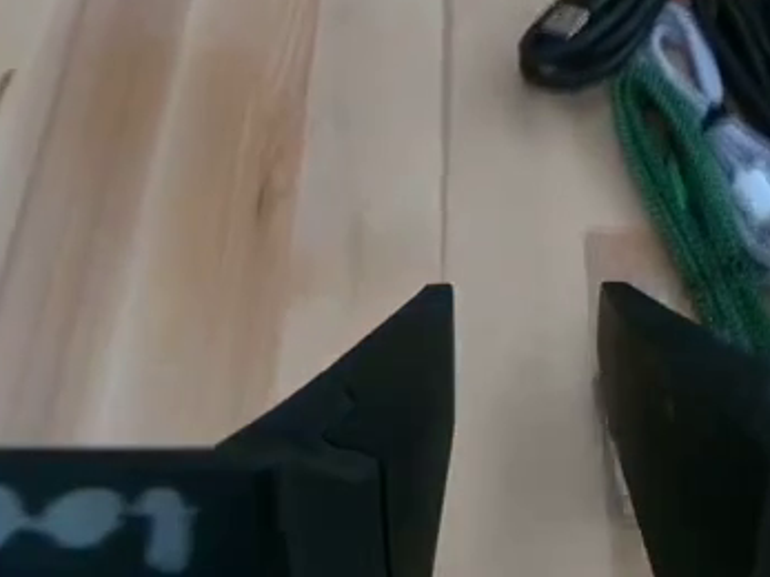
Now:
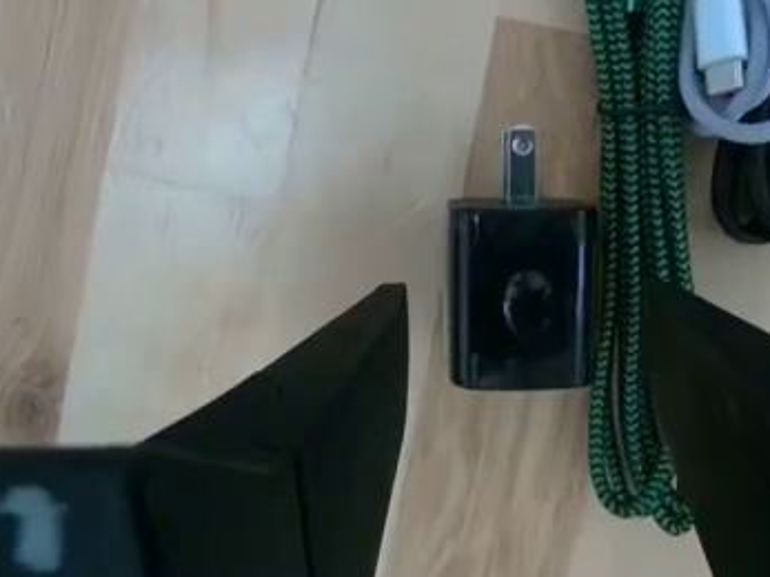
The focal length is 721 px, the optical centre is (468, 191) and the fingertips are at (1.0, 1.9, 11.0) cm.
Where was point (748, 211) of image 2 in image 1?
out of view
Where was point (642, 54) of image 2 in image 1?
[708, 231]
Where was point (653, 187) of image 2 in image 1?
[753, 331]
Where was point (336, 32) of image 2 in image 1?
[460, 260]
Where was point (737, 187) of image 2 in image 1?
out of view
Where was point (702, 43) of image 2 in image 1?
[749, 210]
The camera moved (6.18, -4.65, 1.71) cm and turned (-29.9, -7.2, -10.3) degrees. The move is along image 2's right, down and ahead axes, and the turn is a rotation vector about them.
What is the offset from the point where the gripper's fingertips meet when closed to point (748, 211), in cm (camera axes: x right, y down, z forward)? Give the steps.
Same point in image 1: out of view, so can't triangulate
Depth by eye ≈ 16.5 cm
Right of the camera = (x − centre x) × depth ÷ focal length = (748 − 468) × 16.5 ÷ 721 = 6.4 cm
Down from the camera = (y − centre y) × depth ÷ focal length = (211 − 191) × 16.5 ÷ 721 = 0.5 cm
From the fingertips = (right, down, depth) − fingertips = (6.4, 0.5, 16.5) − (1.0, 1.9, 11.0) = (5.4, -1.4, 5.5) cm
Is that point where the fingertips would close? no
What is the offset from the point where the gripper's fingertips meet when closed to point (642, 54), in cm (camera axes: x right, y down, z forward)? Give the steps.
Same point in image 1: (708, 231)
Lens distortion: small
With the camera's turn undone = (708, 231) rotated by (29.9, 7.2, 10.3) degrees = (871, -117)
Shift in x = 871 − 642 = 229 px
Pixels from centre = 871 − 468 = 403 px
Depth = (focal length × move right − pixels from centre × move ahead) ÷ shift = (721 × 6.18 − 403 × 1.71) ÷ 229 = (4455.78 − 689.13) ÷ 229 = 3766.65 ÷ 229 = 16.4 cm
Right of the camera = (x − centre x) × depth ÷ focal length = (642 − 468) × 16.4 ÷ 721 = 4.0 cm
Down from the camera = (y − centre y) × depth ÷ focal length = (54 − 191) × 16.4 ÷ 721 = -3.1 cm
From the fingertips = (right, down, depth) − fingertips = (4.0, -3.1, 16.4) − (1.0, 1.9, 11.0) = (3.0, -5.0, 5.4) cm
Is that point where the fingertips would close? no
